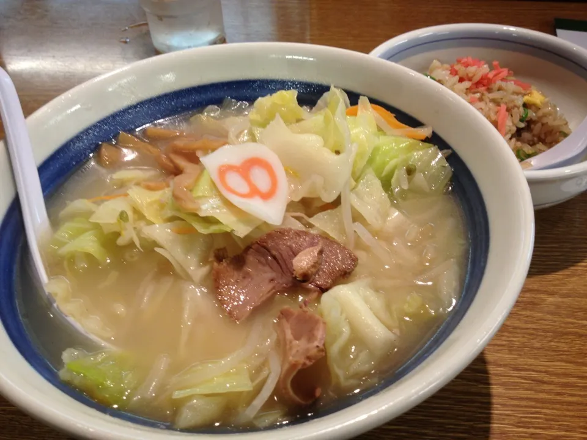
I'm trying to figure out how much farther back the carrot strip seen at column 391, row 121 is than the shredded cabbage seen at column 353, row 332. Any idea? Reply in plain English.
=> Close to 6.4 centimetres.
I'm trying to figure out how much farther back the fried rice seen at column 505, row 103 is than pixel column 208, row 231. Any idea? Reply in plain English.
=> Close to 10.9 centimetres.
I'm trying to figure out how much farther back pixel column 14, row 54 is than the sliced pork seen at column 278, row 268. Any idea? Reply in plain English.
=> Close to 23.7 centimetres.
I'm trying to figure out how much farther back pixel column 511, row 41 is than pixel column 314, row 286. Any idea? Reply in plain English.
=> Close to 15.5 centimetres.
The shredded cabbage seen at column 353, row 332 and the fried rice seen at column 505, row 103: distance? Reply in plain English.
=> 19.9 centimetres or so.
Find the real distance, not the image one, between pixel column 314, row 286 and the sliced pork seen at column 278, row 268. Reply in plain English.
=> 1.7 centimetres or so.
